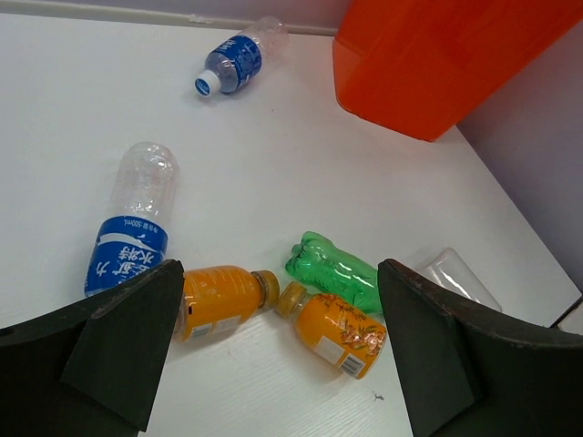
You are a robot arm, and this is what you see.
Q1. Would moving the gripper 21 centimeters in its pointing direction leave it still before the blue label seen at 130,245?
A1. No

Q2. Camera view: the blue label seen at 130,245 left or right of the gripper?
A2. Looks like left.

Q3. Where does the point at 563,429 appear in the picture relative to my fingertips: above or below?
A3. The point at 563,429 appears below the fingertips in the picture.

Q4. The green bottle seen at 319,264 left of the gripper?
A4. No

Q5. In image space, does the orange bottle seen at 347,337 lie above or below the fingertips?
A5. In the image, the orange bottle seen at 347,337 is below the fingertips.

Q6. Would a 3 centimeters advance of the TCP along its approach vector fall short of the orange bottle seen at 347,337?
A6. Yes

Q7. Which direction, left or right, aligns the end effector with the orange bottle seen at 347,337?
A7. Hmm, right.

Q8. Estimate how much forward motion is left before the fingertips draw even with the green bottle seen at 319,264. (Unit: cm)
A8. Around 13.9 centimeters forward.

